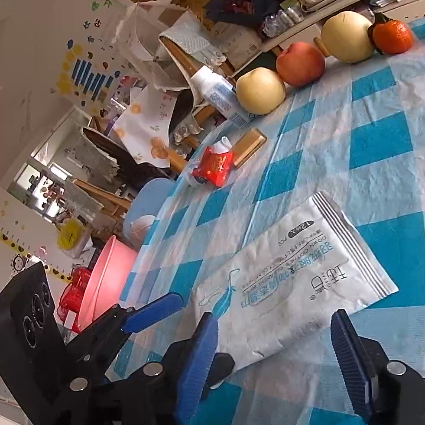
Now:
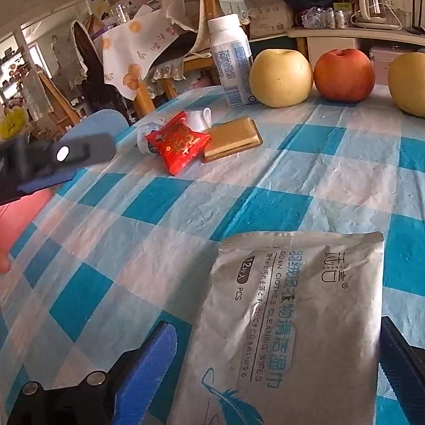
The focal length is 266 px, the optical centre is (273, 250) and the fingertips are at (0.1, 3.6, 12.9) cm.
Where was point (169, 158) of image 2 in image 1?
[212, 178]
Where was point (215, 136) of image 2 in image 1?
[235, 150]
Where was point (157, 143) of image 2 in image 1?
[200, 173]
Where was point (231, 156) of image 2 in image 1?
[251, 157]
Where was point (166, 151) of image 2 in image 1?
[208, 174]
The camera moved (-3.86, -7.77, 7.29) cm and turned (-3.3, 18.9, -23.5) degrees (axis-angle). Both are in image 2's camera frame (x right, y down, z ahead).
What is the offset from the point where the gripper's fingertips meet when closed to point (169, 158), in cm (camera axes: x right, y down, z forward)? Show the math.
Same point in image 1: (212, 178)
Lens distortion: significant, but it mostly cancels in the depth
With the camera's turn undone = (212, 178) rotated by (3.3, -18.9, 23.5) degrees = (153, 111)
Shift in y = 111 − 158 = -47 px
Pixels from centre = 111 − 250 = -139 px
Depth = (focal length × move down − pixels from centre × move ahead) ÷ shift = (266 × (-7.77) − (-139) × 7.29) ÷ (-47) = (-2066.82 − (-1013.31)) ÷ (-47) = -1053.51 ÷ (-47) = 22.4 cm
Right of the camera ≈ -9.7 cm
Down from the camera ≈ -8.5 cm
From the fingertips = (right, down, depth) − fingertips = (-9.7, -8.5, 22.4) − (0.1, 3.6, 12.9) = (-9.8, -12.1, 9.5) cm
If I closed now, would that point be between the fingertips? no
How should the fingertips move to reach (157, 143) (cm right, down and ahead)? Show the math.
Same point in image 1: (200, 173)
Lens distortion: too large to triangulate
Depth by eye ≈ 24.1 cm
Right of the camera ≈ -12.1 cm
Down from the camera ≈ -11.0 cm
From the fingertips = (right, down, depth) − fingertips = (-12.1, -11.0, 24.1) − (0.1, 3.6, 12.9) = (-12.2, -14.6, 11.2) cm
If I closed now, would that point be between the fingertips? no
